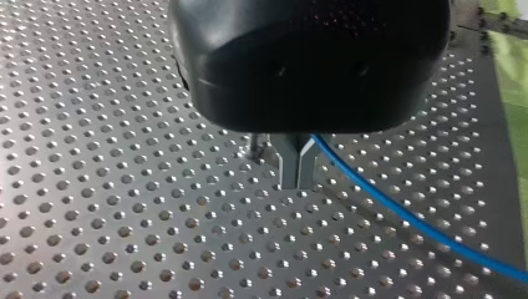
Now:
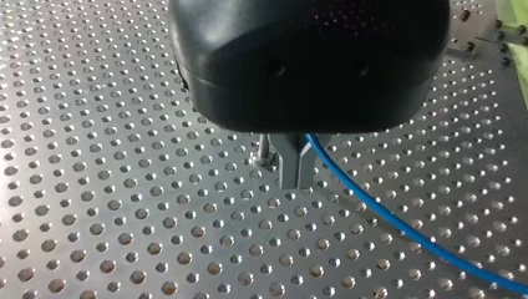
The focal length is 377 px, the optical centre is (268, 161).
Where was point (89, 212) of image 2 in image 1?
[89, 208]
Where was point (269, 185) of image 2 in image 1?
[258, 177]
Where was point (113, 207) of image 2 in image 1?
[112, 202]
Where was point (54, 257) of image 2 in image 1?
[59, 250]
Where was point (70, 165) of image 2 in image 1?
[69, 163]
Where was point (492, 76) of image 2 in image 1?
[471, 65]
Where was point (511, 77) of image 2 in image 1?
[488, 66]
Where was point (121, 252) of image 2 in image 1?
[121, 244]
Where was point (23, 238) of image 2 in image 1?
[29, 234]
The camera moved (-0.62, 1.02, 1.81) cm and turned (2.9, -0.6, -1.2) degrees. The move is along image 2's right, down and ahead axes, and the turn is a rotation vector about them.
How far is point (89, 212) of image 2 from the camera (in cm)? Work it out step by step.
Same point in image 1: (89, 208)
Lens distortion: small
Corrected for the turn = (89, 208) rotated by (-2.9, 0.6, 1.2) degrees = (91, 223)
Parallax in y = 223 - 212 = 11 px
Pixels from centre = 223 - 161 = 62 px
Depth = (focal length · move down - pixels from centre · move ahead) / parallax = (377 · 1.02 - 62 · 1.81) / 11 = (384.54 - 112.22) / 11 = 272.32 / 11 = 24.8 cm
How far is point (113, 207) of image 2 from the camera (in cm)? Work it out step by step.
Same point in image 1: (112, 202)
Lens distortion: small
Corrected for the turn = (112, 202) rotated by (-2.9, 0.6, 1.2) degrees = (115, 218)
Parallax in y = 218 - 207 = 11 px
Pixels from centre = 218 - 161 = 57 px
Depth = (focal length · move down - pixels from centre · move ahead) / parallax = (377 · 1.02 - 57 · 1.81) / 11 = (384.54 - 103.17) / 11 = 281.37 / 11 = 25.6 cm
